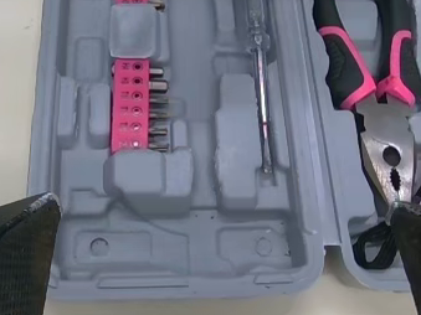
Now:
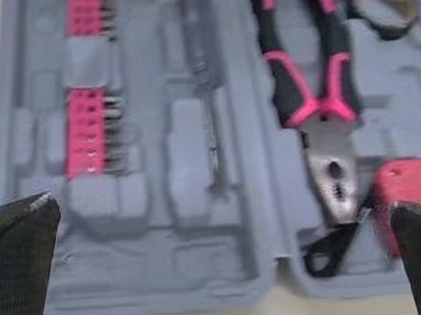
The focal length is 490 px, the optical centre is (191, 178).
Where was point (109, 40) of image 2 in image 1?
[157, 8]
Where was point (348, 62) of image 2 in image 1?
[409, 41]
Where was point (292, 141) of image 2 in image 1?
[347, 124]
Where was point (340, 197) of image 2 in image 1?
[394, 185]
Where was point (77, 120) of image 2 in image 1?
[122, 92]
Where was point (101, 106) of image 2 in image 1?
[146, 77]
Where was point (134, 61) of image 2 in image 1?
[182, 32]
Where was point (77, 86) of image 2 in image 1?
[123, 56]
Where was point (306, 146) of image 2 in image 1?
[361, 130]
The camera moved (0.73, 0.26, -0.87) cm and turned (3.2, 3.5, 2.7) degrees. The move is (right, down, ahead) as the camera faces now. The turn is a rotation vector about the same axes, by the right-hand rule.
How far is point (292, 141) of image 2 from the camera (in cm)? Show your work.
In image 1: (347, 124)
Lens distortion: small
With the camera's turn undone = (347, 124) rotated by (-3.2, -3.5, -2.7) degrees = (312, 146)
Shift in x = 312 - 292 = 20 px
Pixels from centre = 312 - 191 = 121 px
Depth = (focal length · move right - pixels from centre · move ahead) / shift = (490 · 0.73 - 121 · (-0.87)) / 20 = (357.7 - (-105.27)) / 20 = 462.97 / 20 = 23.1 cm
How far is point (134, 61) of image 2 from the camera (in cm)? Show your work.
In image 1: (182, 32)
Lens distortion: small
With the camera's turn undone = (182, 32) rotated by (-3.2, -3.5, -2.7) degrees = (146, 62)
Shift in x = 146 - 134 = 12 px
Pixels from centre = 146 - 191 = -45 px
Depth = (focal length · move right - pixels from centre · move ahead) / shift = (490 · 0.73 - (-45) · (-0.87)) / 12 = (357.7 - 39.15) / 12 = 318.55 / 12 = 26.5 cm
